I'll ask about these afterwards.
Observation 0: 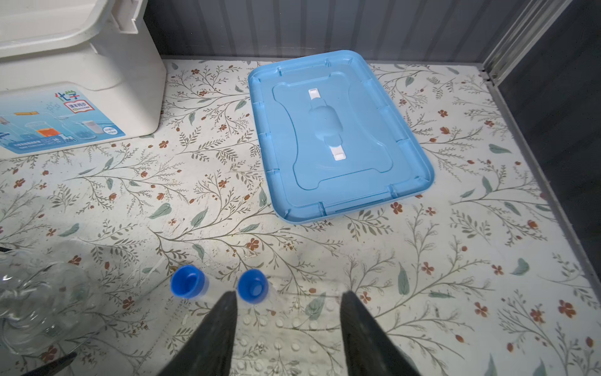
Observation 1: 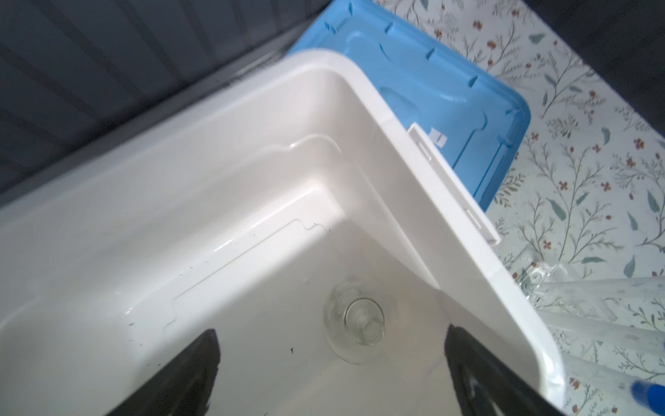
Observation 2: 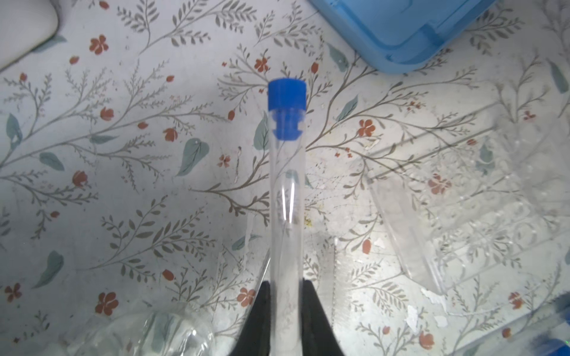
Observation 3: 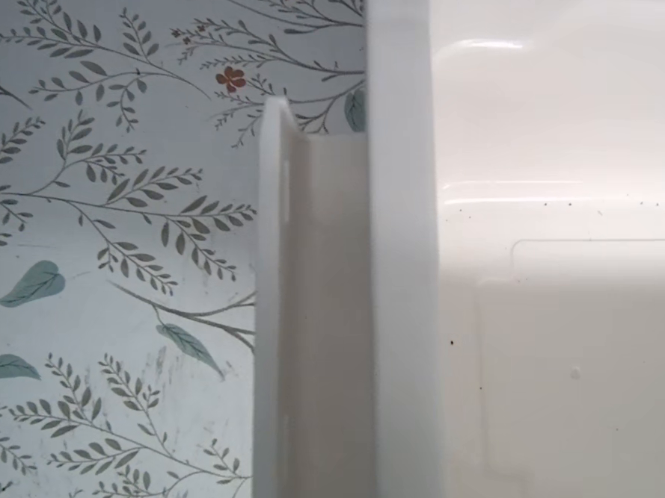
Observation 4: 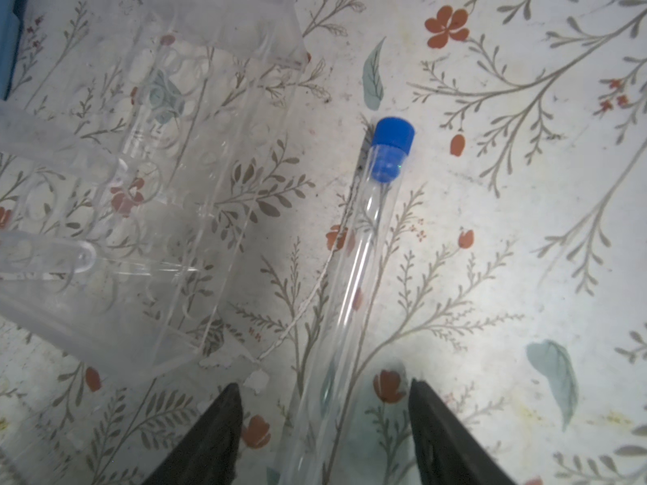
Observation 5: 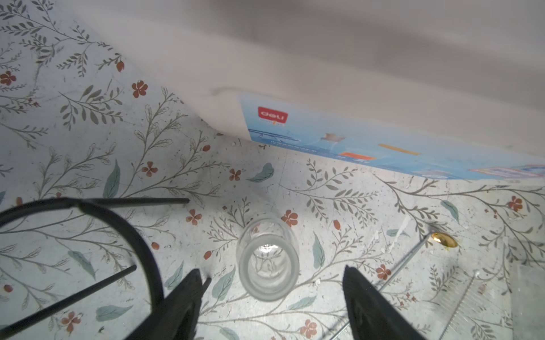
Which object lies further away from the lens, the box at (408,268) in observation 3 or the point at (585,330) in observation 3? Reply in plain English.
Of the box at (408,268) in observation 3 and the point at (585,330) in observation 3, the more remote from the camera is the point at (585,330) in observation 3.

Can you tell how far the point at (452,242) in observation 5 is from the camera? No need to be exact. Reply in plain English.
The point at (452,242) in observation 5 has a depth from the camera of 180 millimetres.

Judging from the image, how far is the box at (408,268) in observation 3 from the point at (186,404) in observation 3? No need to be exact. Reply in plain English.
In the real scene, the box at (408,268) in observation 3 and the point at (186,404) in observation 3 are separated by 203 millimetres, point to point.

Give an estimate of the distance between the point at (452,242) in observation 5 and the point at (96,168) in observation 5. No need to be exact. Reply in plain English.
A straight line from the point at (452,242) in observation 5 to the point at (96,168) in observation 5 would be 346 millimetres long.

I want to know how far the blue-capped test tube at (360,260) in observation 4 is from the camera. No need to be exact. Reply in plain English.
The image puts the blue-capped test tube at (360,260) in observation 4 at a depth of 112 millimetres.

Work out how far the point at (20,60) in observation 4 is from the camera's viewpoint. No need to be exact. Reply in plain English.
Relative to the camera, the point at (20,60) in observation 4 sits at a depth of 153 millimetres.

